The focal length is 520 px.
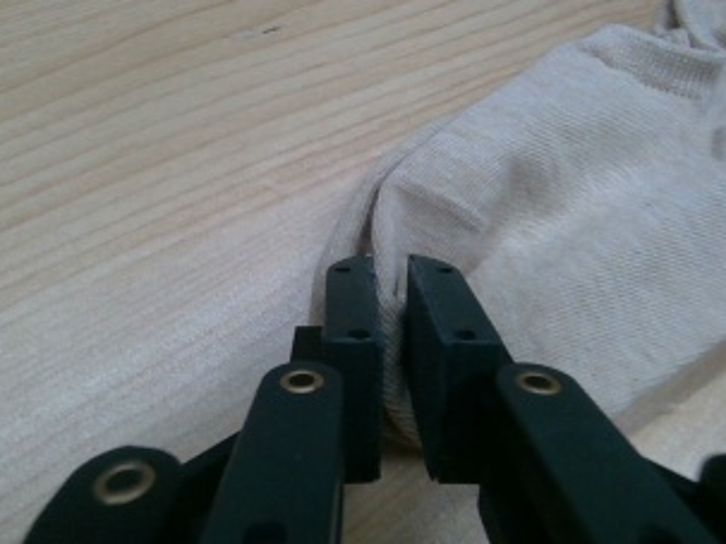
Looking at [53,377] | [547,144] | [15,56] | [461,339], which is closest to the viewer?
[461,339]

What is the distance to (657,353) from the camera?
0.337ft

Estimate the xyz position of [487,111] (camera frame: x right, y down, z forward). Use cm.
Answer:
(3.0, -3.9, 12.6)

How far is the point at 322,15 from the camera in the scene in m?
0.17

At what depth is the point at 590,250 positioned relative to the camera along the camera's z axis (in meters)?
0.11

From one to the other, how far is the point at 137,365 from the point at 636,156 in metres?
0.13

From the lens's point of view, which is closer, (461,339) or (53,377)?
(461,339)

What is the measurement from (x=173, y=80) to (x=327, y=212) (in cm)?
6.4

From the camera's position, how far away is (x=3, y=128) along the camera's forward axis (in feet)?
0.43

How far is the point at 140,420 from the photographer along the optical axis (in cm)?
10.0

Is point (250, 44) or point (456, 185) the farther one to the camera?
point (250, 44)

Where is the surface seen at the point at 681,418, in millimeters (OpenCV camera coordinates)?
(62, 28, 103)

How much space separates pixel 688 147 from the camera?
140mm

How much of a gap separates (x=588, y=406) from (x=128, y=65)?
0.15 metres

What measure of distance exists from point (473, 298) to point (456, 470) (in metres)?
0.03

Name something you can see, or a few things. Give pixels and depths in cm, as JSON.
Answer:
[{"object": "sock", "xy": [609, 224], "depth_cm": 11.8}]

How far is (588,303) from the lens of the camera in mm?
105

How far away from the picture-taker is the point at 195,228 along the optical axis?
0.407 feet
